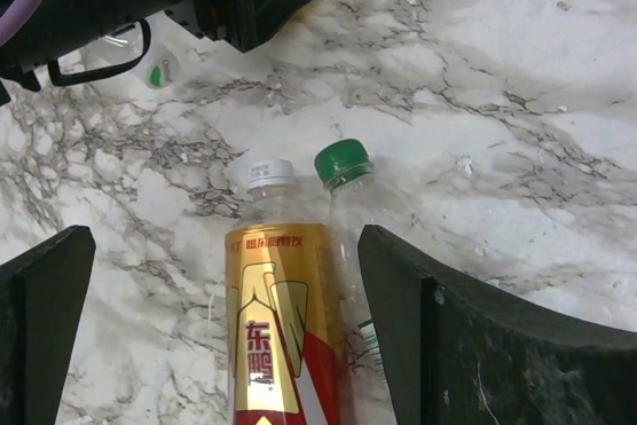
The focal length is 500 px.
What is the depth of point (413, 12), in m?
0.334
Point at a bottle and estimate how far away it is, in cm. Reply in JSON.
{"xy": [286, 363], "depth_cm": 26.5}
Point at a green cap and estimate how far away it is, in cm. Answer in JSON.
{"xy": [344, 155], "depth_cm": 29.3}
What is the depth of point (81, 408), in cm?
40.8
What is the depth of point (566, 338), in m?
0.066
